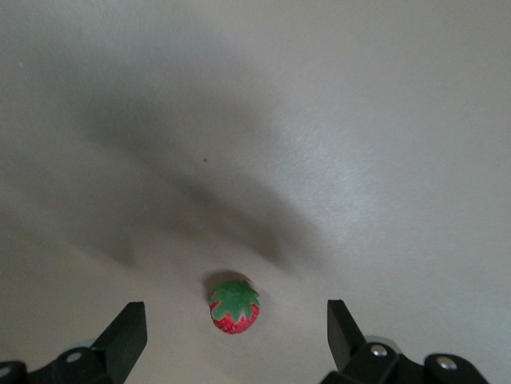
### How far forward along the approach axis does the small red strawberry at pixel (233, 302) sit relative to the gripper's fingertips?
Approx. 1.2cm

